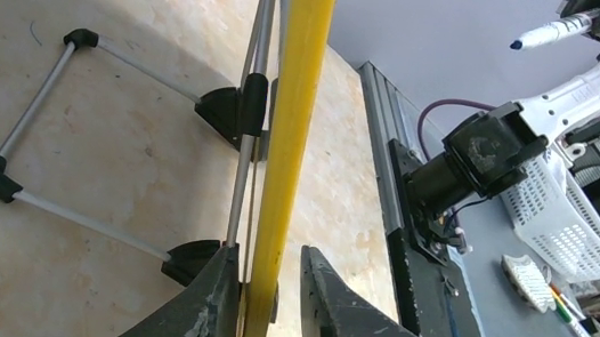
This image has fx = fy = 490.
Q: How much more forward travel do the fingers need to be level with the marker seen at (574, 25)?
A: about 0.131 m
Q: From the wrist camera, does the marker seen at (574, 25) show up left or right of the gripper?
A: right
